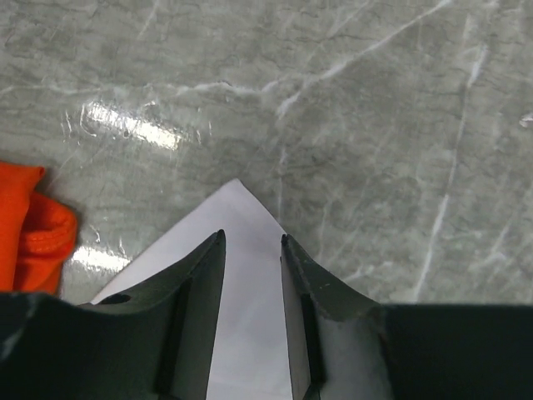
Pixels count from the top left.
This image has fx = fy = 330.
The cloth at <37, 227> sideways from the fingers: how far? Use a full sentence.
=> The left-right offset of the cloth at <37, 227> with respect to the end effector is 4.7 inches left.
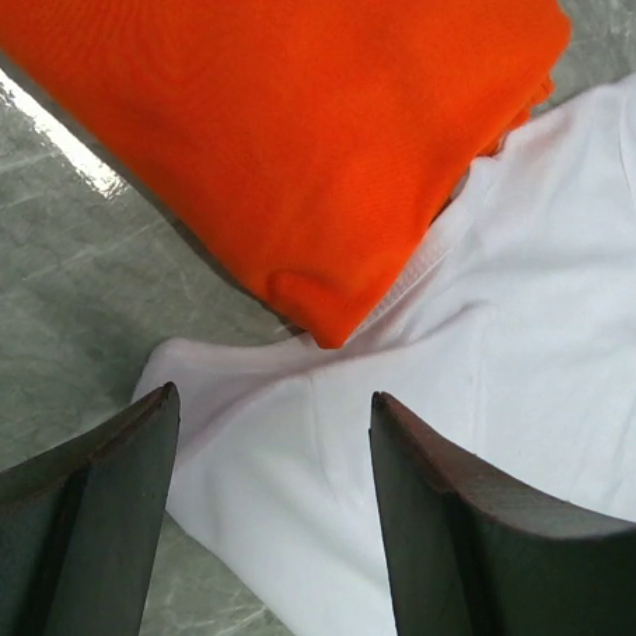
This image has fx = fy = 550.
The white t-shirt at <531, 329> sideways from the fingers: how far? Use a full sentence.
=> The left-right offset of the white t-shirt at <531, 329> with respect to the end effector is 5.8 inches right.
